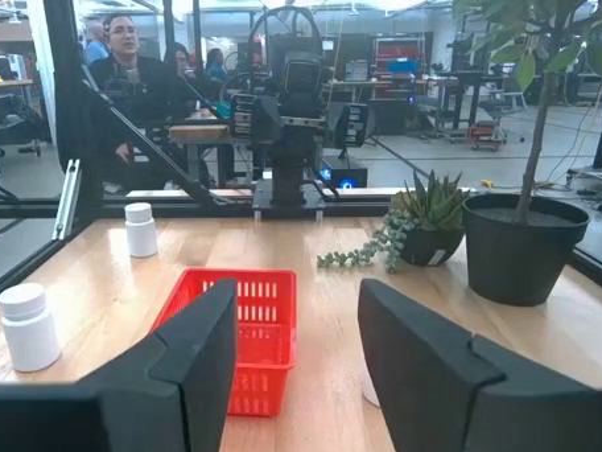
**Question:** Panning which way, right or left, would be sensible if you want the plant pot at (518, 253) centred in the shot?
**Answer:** Right

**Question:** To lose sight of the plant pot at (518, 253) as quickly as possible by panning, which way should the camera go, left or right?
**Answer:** Left

